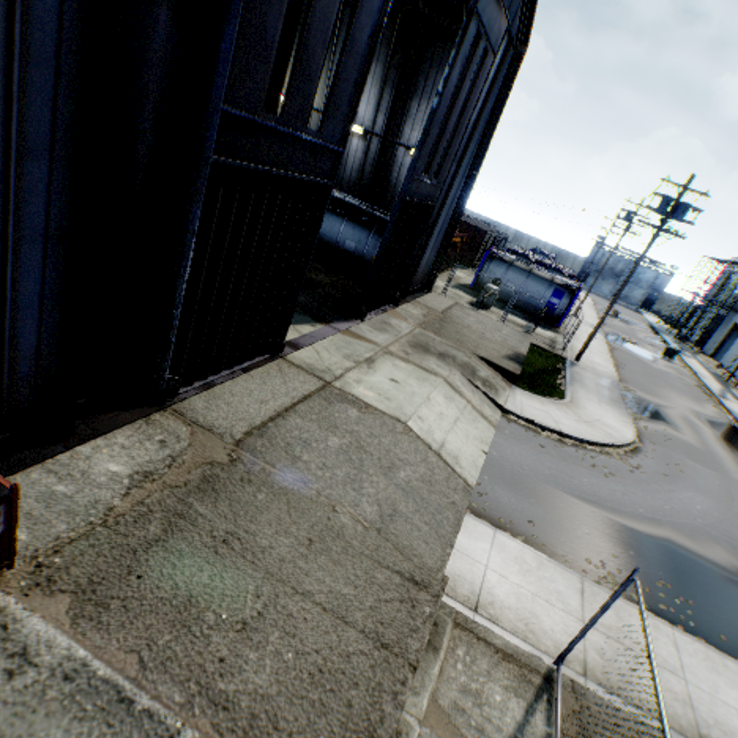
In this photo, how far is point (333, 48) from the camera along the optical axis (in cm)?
2558

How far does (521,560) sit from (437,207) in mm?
16508

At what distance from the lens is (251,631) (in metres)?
5.74

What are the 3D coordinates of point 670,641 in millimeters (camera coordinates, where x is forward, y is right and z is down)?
(9446, 5770, 5245)

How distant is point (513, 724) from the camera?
6.50 m

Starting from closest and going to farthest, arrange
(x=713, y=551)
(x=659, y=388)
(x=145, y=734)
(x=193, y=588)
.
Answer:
(x=145, y=734) → (x=193, y=588) → (x=713, y=551) → (x=659, y=388)

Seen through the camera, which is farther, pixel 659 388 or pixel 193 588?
pixel 659 388

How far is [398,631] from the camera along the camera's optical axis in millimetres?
6576

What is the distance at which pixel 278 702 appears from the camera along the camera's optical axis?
5.08 metres

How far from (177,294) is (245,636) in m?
5.57

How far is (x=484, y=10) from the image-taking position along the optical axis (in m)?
16.3

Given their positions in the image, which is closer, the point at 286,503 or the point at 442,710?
the point at 442,710

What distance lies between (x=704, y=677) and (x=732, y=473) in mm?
15540

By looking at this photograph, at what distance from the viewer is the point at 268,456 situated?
359 inches

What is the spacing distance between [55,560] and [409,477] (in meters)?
6.80

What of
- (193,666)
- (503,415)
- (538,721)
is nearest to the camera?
(193,666)

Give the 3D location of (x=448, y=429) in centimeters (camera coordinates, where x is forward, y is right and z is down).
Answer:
(1390, 216, 173)

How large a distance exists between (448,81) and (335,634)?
15548 mm

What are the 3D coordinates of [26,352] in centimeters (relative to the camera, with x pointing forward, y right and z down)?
(641, -448, -19)

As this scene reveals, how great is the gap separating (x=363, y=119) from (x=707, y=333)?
46.4 m

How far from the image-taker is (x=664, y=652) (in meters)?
9.07

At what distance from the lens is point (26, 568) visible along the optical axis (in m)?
5.39

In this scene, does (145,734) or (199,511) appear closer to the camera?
(145,734)
